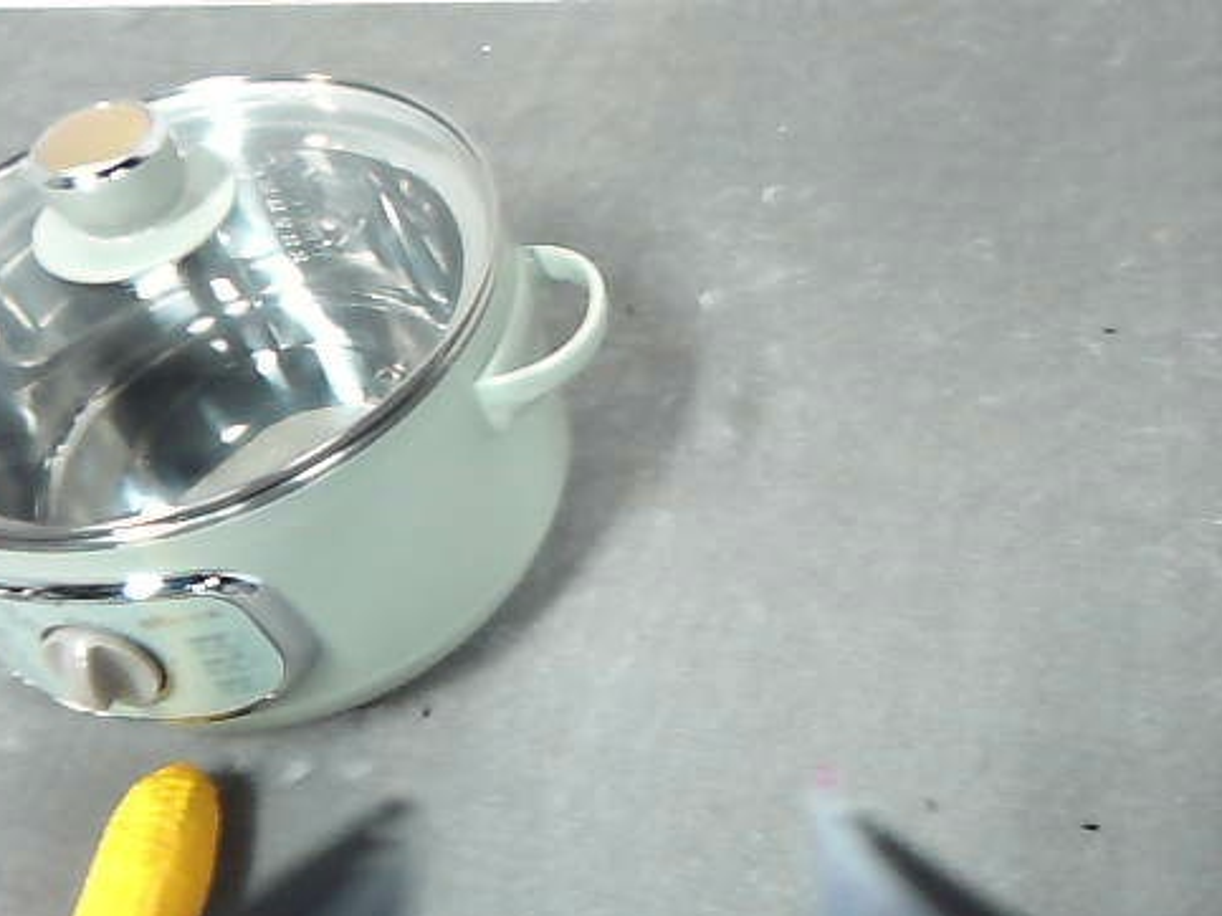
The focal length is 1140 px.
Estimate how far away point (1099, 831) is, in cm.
38.3
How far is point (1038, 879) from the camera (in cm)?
37.7
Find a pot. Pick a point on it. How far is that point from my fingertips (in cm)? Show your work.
Where the fingertips would meet: pixel (634, 823), depth: about 13.4 cm
Pot: pixel (223, 408), depth: about 49.2 cm
Ahead = object depth - fingertip depth = 49.2 - 13.4 = 35.8 cm
Right of the fingertips: about -17.7 cm
Down from the fingertips: about -11.0 cm
Total distance = sqrt(ahead^2 + right^2 + down^2) = sqrt(35.8^2 + (-17.7)^2 + (-11.0)^2) = 41.4 cm
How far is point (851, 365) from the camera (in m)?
0.521
